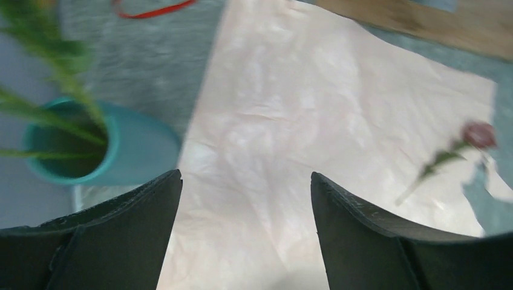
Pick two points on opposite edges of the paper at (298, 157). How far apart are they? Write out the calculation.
Actual size ≈ 50.8 cm
Edge pixels: (186, 138), (461, 186)
Size in pixels = √((461 - 186)² + (186 - 138)²) = 279 px
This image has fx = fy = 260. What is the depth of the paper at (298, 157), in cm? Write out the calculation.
Depth = focal length · actual size / size in pixels = 260 · 50.8 / 279 = 47.3 cm
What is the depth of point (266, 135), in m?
0.439
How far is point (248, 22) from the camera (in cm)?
42.2
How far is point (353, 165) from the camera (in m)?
0.460
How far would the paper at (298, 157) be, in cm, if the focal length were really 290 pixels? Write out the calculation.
Depth = focal length · actual size / size in pixels = 290 · 50.8 / 279 = 52.8 cm
